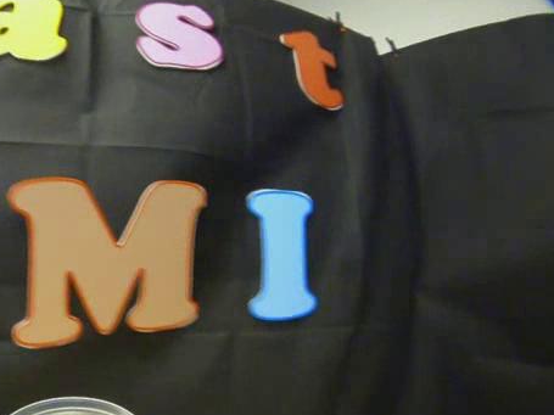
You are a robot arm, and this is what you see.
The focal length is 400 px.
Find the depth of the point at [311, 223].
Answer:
The camera is separated from the point at [311, 223] by 31.0 inches.
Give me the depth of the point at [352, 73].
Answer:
The depth of the point at [352, 73] is 38.4 inches.
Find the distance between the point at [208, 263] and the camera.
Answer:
The z-distance from the camera to the point at [208, 263] is 25.7 inches.
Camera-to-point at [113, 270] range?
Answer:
Measured from the camera, the point at [113, 270] is 21.3 inches away.
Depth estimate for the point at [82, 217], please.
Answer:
The estimated depth of the point at [82, 217] from the camera is 20.3 inches.
